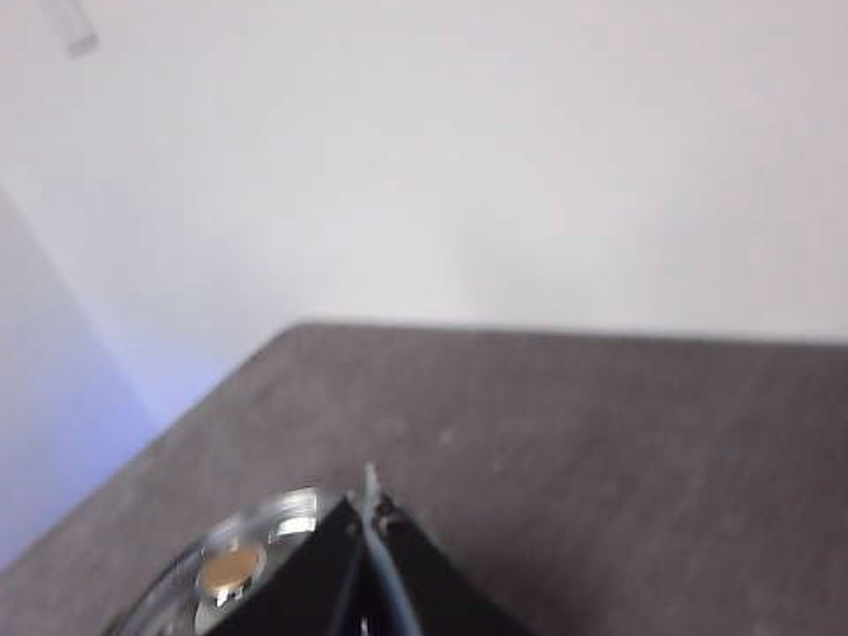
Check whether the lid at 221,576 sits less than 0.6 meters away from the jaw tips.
Yep
